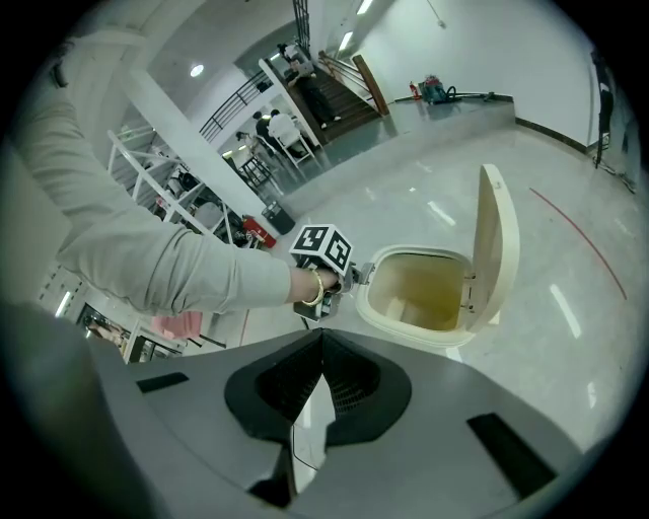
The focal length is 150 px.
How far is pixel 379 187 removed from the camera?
50.60 inches

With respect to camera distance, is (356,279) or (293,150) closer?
(356,279)

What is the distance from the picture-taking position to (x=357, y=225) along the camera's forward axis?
1128 millimetres

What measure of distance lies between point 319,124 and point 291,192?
2.24 meters

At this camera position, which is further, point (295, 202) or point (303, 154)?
point (303, 154)

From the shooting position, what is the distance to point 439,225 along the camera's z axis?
75.9cm

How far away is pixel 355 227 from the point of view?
3.708 feet

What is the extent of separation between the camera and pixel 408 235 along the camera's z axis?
0.84 metres

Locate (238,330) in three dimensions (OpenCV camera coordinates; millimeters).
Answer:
(-720, 609, 1104)

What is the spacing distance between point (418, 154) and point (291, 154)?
87.29 inches

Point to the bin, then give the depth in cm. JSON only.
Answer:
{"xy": [406, 327], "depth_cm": 25.2}

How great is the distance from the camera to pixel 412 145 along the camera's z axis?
122.4 cm

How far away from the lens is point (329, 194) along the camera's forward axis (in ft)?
5.20

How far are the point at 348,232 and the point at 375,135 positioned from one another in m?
1.40

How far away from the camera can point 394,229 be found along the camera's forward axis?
3.021ft

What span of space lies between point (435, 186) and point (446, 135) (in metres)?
0.88

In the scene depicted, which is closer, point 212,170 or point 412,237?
point 412,237

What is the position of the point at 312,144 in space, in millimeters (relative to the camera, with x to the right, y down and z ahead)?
(-257, -2219, 2621)
